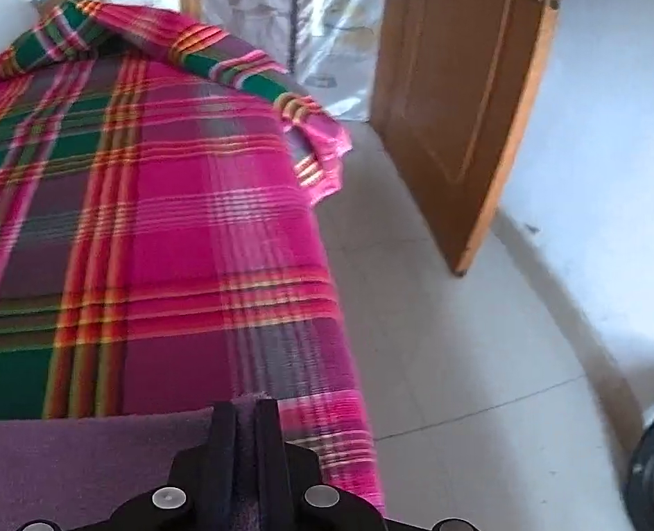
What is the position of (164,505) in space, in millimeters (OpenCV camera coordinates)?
(-28, 44, 66)

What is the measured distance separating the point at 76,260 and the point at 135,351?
6.4 centimetres

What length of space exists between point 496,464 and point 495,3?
1091 mm

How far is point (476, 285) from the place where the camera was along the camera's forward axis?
124.3 cm

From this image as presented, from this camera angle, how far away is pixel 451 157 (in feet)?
4.040

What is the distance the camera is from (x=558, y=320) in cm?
117.1

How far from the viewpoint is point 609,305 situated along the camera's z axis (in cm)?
100.2

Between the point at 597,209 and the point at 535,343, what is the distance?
16.28 inches

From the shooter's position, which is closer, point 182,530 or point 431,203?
point 182,530

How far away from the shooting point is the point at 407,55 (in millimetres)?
1458

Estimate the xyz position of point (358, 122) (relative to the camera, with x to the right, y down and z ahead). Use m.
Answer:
(0.165, -0.679, 1.963)

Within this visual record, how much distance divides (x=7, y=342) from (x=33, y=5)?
1416mm

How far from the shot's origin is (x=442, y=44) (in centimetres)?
119.4

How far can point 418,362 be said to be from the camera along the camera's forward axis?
39.93 inches

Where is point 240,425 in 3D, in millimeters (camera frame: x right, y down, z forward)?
(-23, 44, 109)

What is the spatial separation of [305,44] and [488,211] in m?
1.089

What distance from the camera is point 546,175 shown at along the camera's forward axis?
3.889 ft

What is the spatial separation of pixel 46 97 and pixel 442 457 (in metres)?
0.931

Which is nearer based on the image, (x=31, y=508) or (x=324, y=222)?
(x=31, y=508)

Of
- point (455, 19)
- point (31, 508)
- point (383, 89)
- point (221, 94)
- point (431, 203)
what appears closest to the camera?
point (31, 508)

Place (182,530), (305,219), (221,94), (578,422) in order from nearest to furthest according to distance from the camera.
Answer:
1. (182,530)
2. (305,219)
3. (221,94)
4. (578,422)

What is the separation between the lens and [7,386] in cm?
12.2
